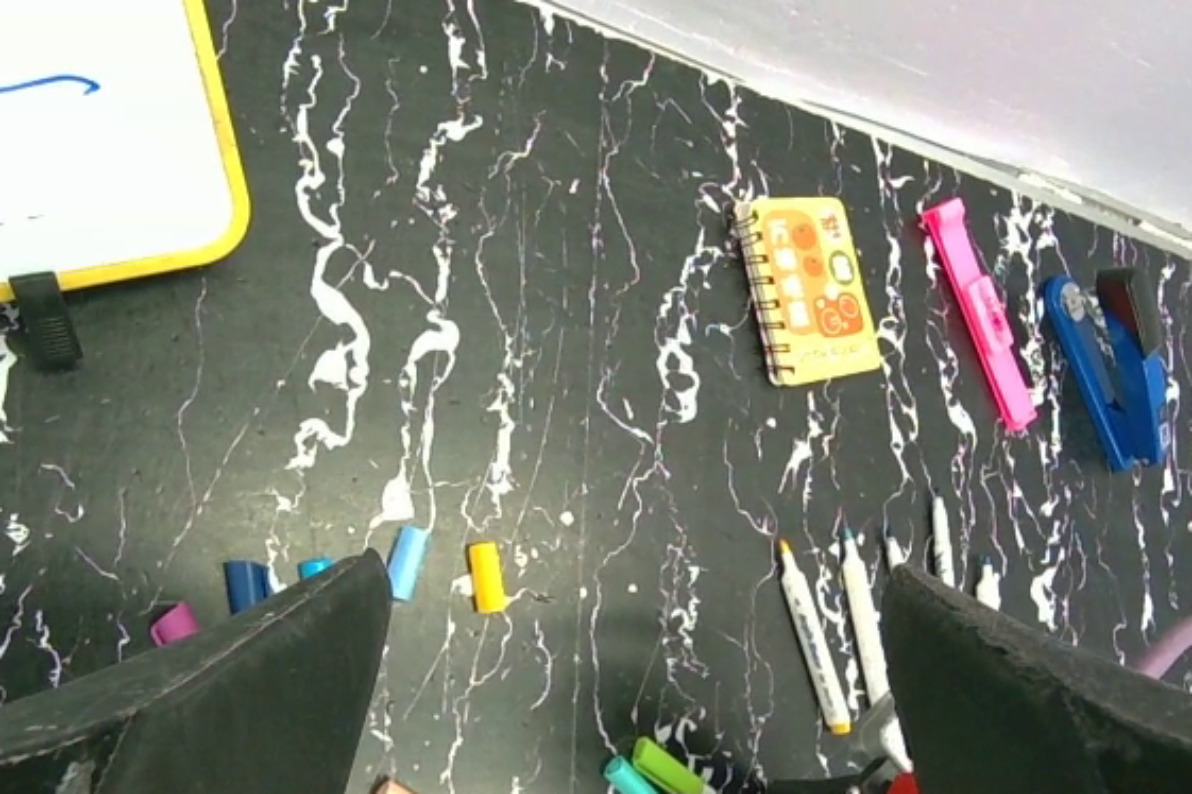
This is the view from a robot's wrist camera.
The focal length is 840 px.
Suppose the gripper picks items starting from the bottom of the frame and working up. Which of the green pen cap at (651, 761) or the spiral notebook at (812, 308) does it pick second?
The spiral notebook.
Would turning the camera to the left make the dark-blue clip drift toward the edge of the frame?
Yes.
Suppose the dark-blue clip and a cup placed at the exact middle of the image trade positions. Which way does the dark-blue clip travel, left or right?
Left.
If this were one lens of a stereo pair, which would show the smaller disparity between left and right images: the dark-blue clip or the green pen cap at (651, 761)?
The dark-blue clip.
Advising a photographer using on-camera flash on two matching objects: which risks being underexposed, the dark-blue clip or the green pen cap at (651, 761)?
The dark-blue clip.
